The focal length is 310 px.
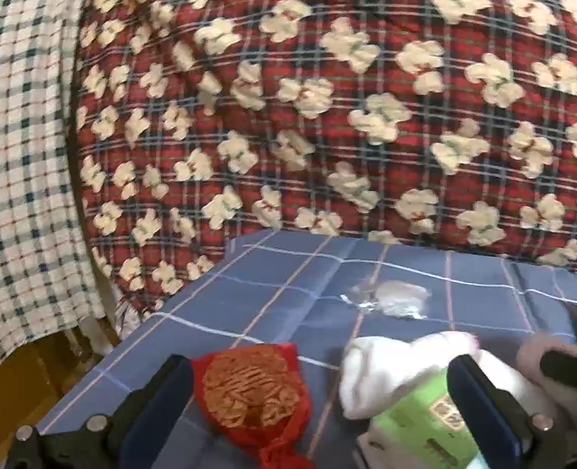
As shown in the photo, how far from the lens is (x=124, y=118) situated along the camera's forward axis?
533 millimetres

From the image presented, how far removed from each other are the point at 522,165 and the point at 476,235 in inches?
4.91

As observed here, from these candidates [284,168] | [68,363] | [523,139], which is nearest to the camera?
[523,139]

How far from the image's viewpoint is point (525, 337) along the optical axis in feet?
0.709

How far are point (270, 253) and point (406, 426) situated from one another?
0.322 metres

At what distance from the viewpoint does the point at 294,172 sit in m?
0.462

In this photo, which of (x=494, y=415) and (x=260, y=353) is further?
(x=260, y=353)

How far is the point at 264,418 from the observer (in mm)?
143

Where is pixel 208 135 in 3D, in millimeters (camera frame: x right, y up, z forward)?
(-143, 175, 507)

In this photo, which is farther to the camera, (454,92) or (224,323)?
(454,92)

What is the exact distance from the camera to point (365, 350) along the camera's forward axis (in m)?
0.165

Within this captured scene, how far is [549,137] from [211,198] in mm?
551

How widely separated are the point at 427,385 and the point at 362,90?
0.351 metres

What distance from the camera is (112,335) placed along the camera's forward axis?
764 mm

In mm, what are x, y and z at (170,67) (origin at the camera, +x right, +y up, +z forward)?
(-222, 312, 474)

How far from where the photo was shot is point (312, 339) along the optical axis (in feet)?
0.817

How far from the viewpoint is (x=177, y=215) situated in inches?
22.53

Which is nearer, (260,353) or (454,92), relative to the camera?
(260,353)

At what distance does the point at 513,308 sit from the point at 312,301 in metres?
0.228

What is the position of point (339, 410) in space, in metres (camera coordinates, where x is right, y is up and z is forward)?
(0.032, -0.117, 0.176)

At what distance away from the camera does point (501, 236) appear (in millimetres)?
362

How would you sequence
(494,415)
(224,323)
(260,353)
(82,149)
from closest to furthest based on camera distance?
(494,415)
(260,353)
(224,323)
(82,149)

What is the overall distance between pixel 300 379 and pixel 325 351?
0.059 metres
